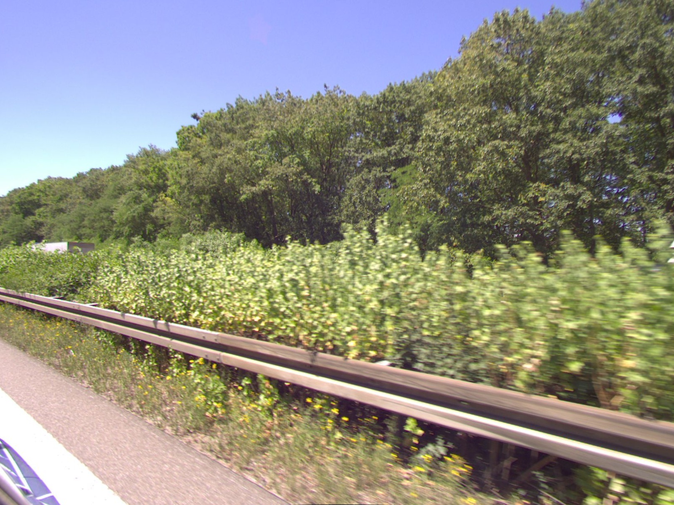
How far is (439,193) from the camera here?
98.3 feet

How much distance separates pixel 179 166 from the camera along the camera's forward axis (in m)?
56.0

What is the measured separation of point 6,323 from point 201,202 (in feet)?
193

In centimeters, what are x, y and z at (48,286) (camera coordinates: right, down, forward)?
(-580, 67, 856)

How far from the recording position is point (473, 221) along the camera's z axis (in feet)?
103

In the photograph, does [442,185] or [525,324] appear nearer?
[525,324]

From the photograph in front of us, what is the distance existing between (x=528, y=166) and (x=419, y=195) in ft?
31.9

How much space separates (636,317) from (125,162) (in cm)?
8952

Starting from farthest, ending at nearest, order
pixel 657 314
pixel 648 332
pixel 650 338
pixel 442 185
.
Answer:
pixel 442 185, pixel 648 332, pixel 650 338, pixel 657 314

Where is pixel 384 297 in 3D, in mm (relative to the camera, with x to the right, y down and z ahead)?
(392, 358, 3453)

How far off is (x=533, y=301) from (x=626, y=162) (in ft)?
81.7

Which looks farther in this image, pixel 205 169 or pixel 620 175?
pixel 205 169

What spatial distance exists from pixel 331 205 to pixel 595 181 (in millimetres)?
27697

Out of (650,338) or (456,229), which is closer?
(650,338)

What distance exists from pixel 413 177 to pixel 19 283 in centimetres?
2998

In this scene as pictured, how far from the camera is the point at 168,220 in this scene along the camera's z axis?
6763 cm

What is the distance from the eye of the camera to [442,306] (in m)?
2.88

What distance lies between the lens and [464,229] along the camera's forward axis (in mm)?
33106

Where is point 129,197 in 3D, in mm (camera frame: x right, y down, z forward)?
(-37372, -9629, 76471)

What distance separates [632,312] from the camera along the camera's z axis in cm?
201

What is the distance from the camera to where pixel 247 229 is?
56.0m

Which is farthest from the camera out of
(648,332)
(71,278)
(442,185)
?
(442,185)

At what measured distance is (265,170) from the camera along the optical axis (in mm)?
46632
